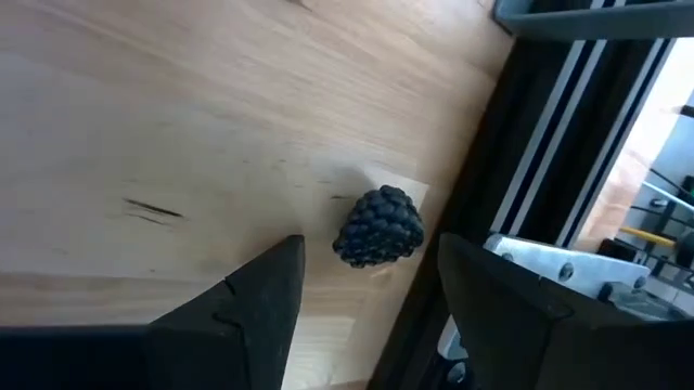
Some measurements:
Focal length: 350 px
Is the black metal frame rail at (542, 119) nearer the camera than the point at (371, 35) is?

no

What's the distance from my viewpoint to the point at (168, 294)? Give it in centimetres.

9 cm from the camera.

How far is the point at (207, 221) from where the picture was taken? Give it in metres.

Looks like 0.09 m.

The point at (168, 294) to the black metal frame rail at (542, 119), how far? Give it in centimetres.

About 12 cm.

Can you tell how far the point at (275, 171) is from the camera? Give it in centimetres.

9 cm, roughly.

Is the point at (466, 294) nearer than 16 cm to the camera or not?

yes

